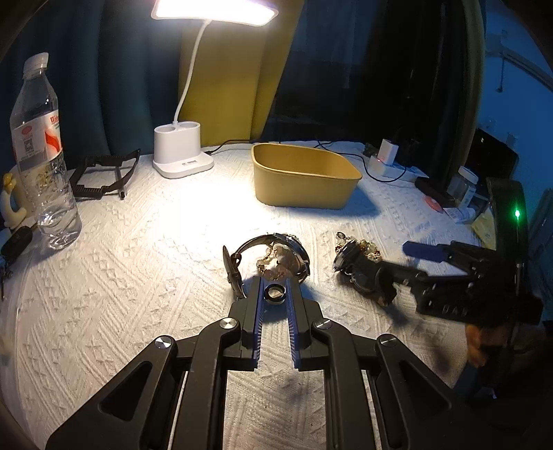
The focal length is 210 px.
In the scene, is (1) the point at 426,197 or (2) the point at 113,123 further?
(1) the point at 426,197

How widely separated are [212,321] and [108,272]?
11.8 cm

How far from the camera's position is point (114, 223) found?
8.33 inches

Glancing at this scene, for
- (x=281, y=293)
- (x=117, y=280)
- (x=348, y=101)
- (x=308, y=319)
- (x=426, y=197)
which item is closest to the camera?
(x=308, y=319)

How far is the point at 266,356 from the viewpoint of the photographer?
0.138m

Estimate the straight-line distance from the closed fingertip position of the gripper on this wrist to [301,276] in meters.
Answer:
0.058

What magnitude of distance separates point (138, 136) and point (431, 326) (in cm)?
56.9

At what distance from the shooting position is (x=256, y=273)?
7.86 inches

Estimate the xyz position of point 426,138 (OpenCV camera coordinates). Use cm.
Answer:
(76.2, -44.0, 79.5)

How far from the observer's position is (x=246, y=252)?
0.718 ft

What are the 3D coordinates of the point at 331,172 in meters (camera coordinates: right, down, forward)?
(0.104, -0.099, 0.371)

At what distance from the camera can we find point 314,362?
0.203ft

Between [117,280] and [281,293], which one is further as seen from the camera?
[117,280]

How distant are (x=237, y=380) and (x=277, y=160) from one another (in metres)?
0.326

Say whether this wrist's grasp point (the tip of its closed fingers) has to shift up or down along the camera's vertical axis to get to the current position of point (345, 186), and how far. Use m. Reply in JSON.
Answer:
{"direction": "up", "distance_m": 0.090}

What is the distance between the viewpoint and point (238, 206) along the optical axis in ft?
0.920

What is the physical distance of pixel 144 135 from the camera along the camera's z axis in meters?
0.351

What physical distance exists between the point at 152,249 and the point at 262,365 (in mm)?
156

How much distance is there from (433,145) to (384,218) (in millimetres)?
840

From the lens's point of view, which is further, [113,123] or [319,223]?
[113,123]

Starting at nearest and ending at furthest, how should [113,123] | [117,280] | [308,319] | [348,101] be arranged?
[308,319], [117,280], [113,123], [348,101]

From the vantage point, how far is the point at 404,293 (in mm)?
201

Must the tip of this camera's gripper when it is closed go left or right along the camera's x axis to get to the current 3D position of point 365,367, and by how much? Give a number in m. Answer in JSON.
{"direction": "right", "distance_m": 0.033}

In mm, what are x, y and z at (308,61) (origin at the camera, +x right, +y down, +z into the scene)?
(110, -524, 523)

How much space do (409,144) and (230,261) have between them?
55.7 cm

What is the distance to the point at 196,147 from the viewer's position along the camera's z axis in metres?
0.361

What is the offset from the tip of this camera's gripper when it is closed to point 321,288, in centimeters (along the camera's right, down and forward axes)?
(4.7, 2.5, 6.7)
